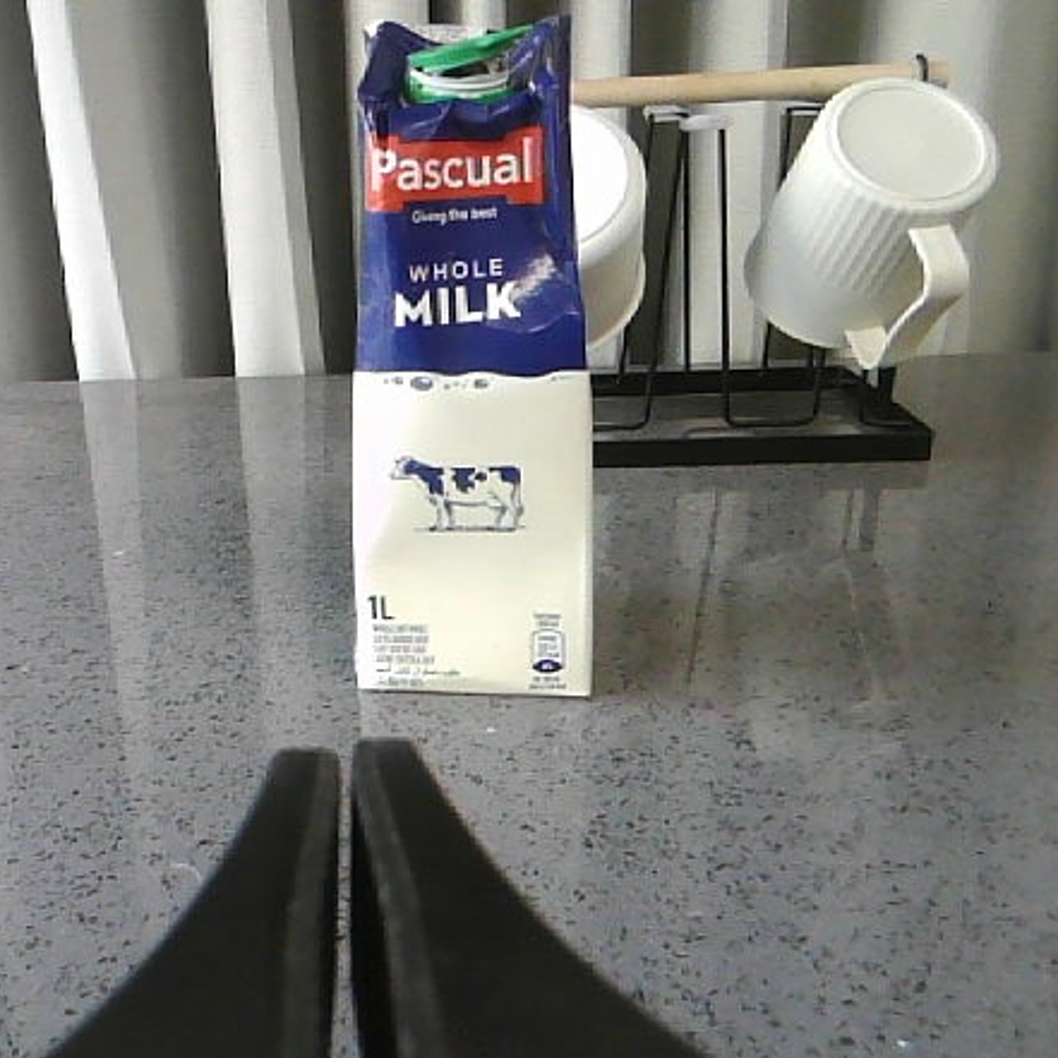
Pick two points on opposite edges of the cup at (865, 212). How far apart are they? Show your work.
True size ~ 8.6 cm
Opposite edges: (789, 174), (967, 263)
Apparent size = sqrt((967 - 789)**2 + (263 - 174)**2) = 199 px
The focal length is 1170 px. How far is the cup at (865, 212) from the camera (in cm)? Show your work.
Depth = focal length * true size / apparent size = 1170 * 8.6 / 199 = 50.6 cm
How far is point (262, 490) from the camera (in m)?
0.572
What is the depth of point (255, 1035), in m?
0.068
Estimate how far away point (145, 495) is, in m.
0.577
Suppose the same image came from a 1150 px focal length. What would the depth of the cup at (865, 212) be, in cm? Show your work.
Depth = focal length * true size / apparent size = 1150 * 8.6 / 199 = 49.7 cm
